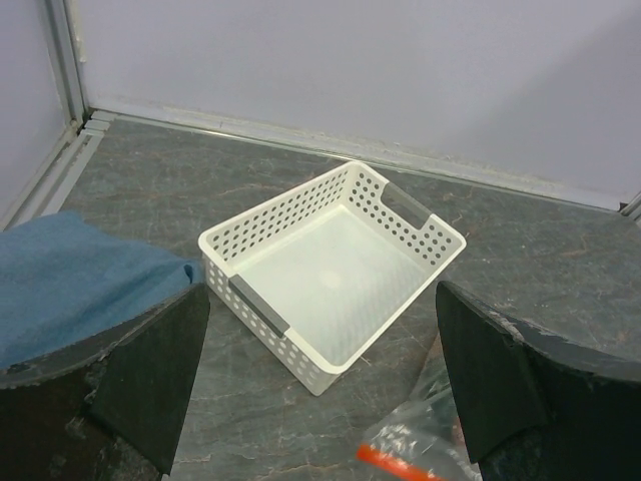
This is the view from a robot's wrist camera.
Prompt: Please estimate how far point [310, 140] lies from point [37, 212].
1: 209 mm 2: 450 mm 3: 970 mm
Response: 2: 450 mm

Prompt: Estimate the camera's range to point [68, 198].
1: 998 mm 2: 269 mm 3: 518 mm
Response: 3: 518 mm

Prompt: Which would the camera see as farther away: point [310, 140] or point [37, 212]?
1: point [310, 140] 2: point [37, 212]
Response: 1: point [310, 140]

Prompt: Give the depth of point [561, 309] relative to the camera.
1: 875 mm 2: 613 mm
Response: 2: 613 mm

